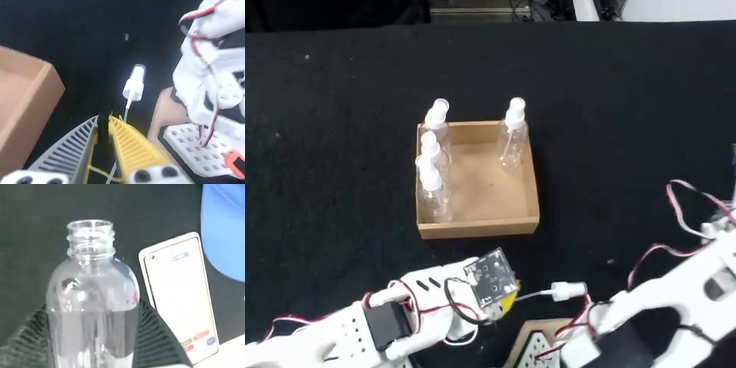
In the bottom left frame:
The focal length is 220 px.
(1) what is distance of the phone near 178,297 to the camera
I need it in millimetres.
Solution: 260 millimetres
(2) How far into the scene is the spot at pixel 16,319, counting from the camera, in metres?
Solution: 0.201 metres
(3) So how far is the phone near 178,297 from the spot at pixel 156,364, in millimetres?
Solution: 179 millimetres
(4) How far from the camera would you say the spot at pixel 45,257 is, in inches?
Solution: 8.0 inches
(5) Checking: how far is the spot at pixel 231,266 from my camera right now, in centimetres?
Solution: 28.2 centimetres
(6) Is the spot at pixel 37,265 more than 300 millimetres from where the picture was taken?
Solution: no
